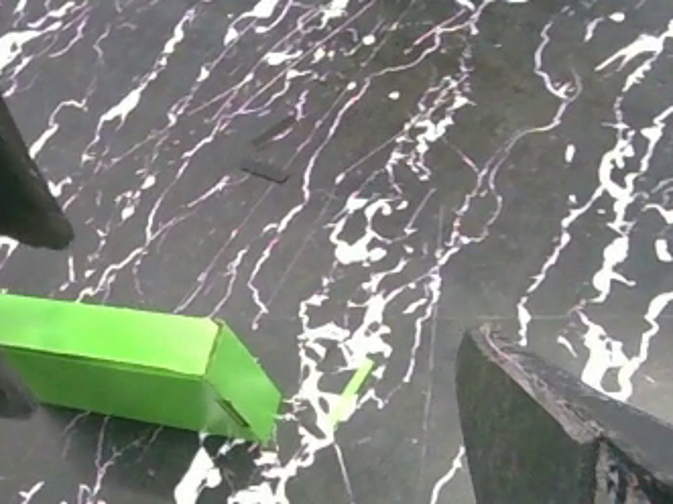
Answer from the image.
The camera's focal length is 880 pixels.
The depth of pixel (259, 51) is 54cm.
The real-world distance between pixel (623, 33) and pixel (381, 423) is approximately 25cm.
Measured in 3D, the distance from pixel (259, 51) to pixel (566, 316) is 25cm.
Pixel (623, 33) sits 48cm from the camera.
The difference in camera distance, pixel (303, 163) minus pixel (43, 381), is 9cm.
